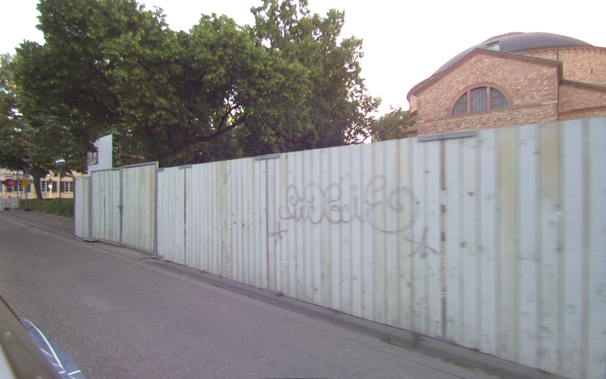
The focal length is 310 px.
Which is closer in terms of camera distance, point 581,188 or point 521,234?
point 581,188

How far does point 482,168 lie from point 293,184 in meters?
2.30

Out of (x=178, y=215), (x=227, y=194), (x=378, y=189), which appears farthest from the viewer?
(x=178, y=215)

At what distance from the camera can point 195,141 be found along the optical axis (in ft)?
48.4

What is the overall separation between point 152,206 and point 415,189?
6.30m

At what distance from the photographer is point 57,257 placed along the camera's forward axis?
25.9ft

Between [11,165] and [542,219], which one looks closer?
[542,219]

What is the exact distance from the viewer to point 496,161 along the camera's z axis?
2.81 meters

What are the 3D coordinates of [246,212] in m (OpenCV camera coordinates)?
(-0.82, 0.38, 5.03)

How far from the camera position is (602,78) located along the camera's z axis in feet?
7.73

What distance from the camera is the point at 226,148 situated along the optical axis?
90.5 ft

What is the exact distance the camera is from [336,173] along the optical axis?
12.8 ft

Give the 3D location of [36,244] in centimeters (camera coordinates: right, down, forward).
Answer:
(-864, 179, 1039)

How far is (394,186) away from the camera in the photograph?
3.42m

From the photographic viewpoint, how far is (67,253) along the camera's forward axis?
857 cm

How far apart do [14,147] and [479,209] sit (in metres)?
34.8

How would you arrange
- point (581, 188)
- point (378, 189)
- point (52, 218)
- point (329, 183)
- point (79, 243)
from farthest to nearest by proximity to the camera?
1. point (52, 218)
2. point (79, 243)
3. point (329, 183)
4. point (378, 189)
5. point (581, 188)

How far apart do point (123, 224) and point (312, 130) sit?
12.9 meters

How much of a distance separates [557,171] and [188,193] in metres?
5.69

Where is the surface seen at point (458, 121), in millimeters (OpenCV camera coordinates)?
(21565, -8784, 42405)

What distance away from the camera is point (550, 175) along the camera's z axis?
8.45 ft

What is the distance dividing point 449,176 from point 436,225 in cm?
48

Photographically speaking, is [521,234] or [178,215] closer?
[521,234]
